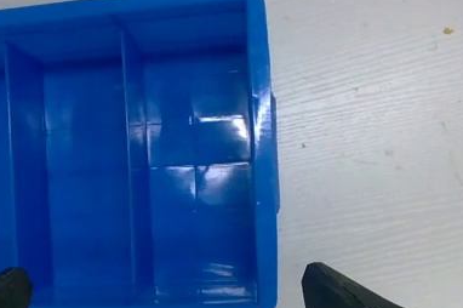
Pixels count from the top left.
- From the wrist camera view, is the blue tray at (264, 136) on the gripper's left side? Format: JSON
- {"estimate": false}
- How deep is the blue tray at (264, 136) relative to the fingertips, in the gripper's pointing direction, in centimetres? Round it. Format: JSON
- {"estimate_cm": 13}
